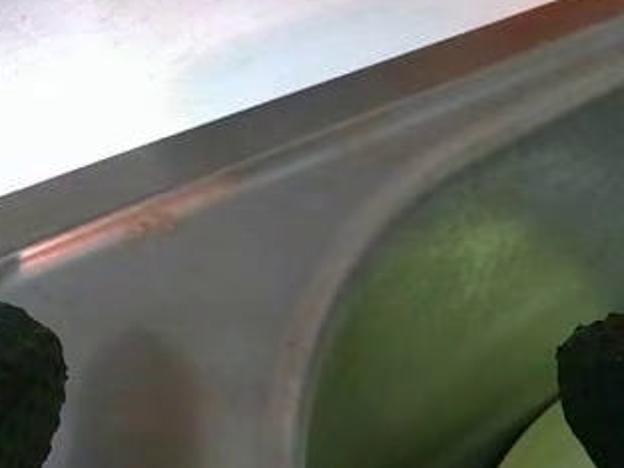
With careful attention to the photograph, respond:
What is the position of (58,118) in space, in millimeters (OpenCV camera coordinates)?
(-59, -27, 184)

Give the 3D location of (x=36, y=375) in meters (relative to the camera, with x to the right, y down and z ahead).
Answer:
(-0.031, 0.016, 0.087)

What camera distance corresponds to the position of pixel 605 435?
0.09m

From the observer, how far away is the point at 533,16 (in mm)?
230

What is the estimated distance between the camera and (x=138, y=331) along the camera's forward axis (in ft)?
0.43

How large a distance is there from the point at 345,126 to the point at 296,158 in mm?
18

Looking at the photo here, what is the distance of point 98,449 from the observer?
114 millimetres

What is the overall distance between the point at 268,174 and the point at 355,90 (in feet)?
0.13

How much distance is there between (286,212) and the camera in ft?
0.52

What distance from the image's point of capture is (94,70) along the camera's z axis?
0.654 ft

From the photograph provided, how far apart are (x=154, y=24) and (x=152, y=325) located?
0.11 metres

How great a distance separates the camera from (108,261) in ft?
0.47

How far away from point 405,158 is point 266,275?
0.164 ft

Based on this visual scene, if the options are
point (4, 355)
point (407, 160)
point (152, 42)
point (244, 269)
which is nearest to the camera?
point (4, 355)

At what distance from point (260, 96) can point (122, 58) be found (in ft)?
0.13

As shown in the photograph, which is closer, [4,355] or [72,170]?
[4,355]

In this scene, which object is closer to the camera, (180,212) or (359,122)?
(180,212)

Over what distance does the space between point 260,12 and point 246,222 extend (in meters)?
0.09

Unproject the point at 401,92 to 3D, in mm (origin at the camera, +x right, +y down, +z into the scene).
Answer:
(21, -34, 196)

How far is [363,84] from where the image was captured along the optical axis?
198 mm

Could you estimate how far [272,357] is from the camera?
131mm

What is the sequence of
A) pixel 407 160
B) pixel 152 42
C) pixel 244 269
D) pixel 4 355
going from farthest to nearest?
1. pixel 152 42
2. pixel 407 160
3. pixel 244 269
4. pixel 4 355

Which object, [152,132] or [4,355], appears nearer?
[4,355]
